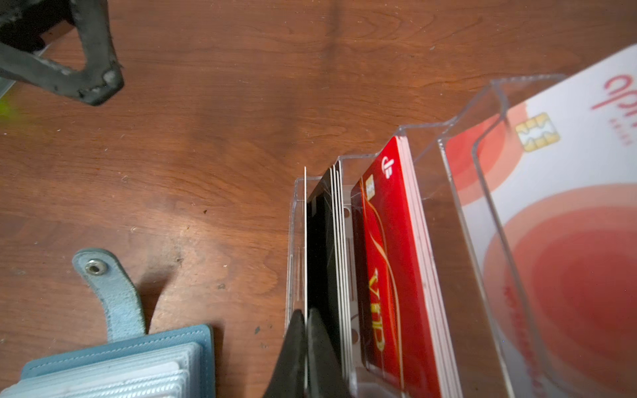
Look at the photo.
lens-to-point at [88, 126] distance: 21 centimeters
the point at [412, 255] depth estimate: 8 centimeters
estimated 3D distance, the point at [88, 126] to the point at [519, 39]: 44 centimeters
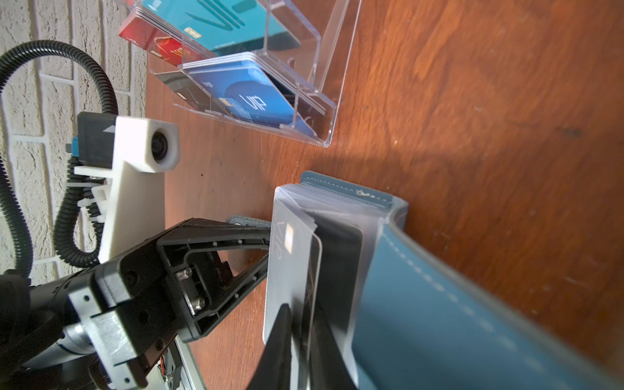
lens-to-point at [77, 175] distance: 14 centimeters
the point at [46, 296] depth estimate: 14 centimeters
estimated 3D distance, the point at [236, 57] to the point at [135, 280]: 12 centimeters
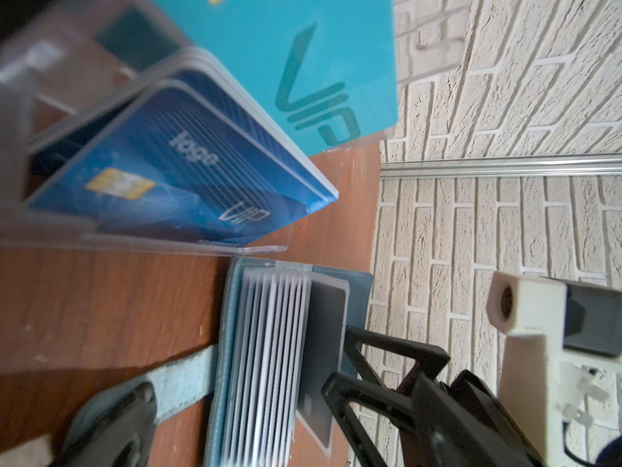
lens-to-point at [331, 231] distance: 32 centimeters
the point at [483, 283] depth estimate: 67 centimeters
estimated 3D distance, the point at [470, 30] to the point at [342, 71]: 51 centimeters
